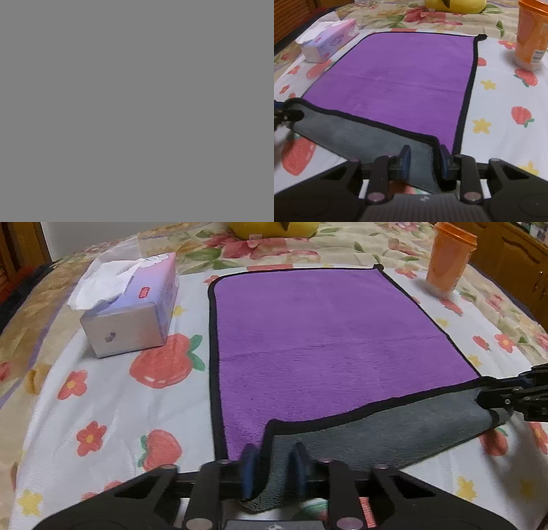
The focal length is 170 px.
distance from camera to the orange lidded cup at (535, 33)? 186 millimeters
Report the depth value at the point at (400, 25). 492 millimeters
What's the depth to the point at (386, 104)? 228 millimeters
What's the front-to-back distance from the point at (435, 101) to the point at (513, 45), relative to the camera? 84 millimeters
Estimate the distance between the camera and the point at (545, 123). 169 millimeters
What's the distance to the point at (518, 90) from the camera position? 215 millimeters
